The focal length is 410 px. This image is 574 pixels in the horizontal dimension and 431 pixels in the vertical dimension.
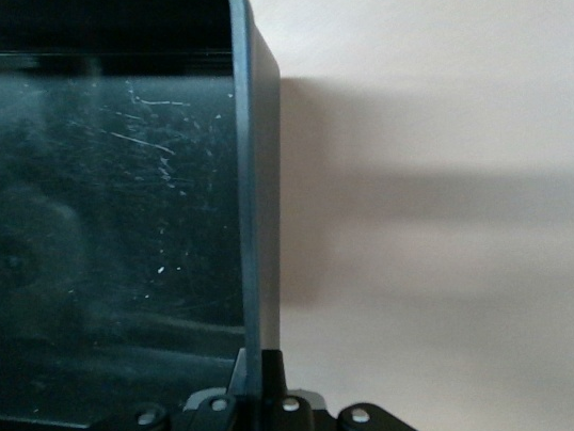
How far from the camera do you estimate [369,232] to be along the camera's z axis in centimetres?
25.5

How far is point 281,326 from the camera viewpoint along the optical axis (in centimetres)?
28.0

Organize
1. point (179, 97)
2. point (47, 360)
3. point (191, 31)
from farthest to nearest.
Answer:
point (47, 360)
point (179, 97)
point (191, 31)

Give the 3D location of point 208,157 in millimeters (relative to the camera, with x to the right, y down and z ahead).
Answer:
(-44, -33, 233)

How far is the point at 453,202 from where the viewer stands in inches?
9.52

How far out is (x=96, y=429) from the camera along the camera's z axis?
106 mm

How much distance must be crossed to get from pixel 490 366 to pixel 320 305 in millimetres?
118

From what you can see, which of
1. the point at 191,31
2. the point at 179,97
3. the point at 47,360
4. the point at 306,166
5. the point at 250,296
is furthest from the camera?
the point at 47,360

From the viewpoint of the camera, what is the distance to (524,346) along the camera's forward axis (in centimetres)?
25.8

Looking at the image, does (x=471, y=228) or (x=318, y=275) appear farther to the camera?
(x=318, y=275)

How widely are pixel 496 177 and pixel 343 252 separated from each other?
9.9 centimetres

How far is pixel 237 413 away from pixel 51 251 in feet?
0.672

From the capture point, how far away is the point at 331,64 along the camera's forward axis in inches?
9.17

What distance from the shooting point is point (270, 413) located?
0.372ft

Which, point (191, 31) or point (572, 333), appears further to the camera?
point (572, 333)

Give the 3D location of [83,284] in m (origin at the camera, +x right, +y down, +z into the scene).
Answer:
(-0.132, 0.045, 0.267)

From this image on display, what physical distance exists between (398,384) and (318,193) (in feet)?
0.473

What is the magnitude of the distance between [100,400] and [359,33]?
28.0cm

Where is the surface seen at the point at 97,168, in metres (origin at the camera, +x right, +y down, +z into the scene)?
(-0.111, -0.028, 0.243)

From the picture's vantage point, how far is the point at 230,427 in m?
0.107

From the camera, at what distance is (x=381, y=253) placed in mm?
257

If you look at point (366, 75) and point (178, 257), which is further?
point (178, 257)

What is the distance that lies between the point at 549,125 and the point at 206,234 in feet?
0.664
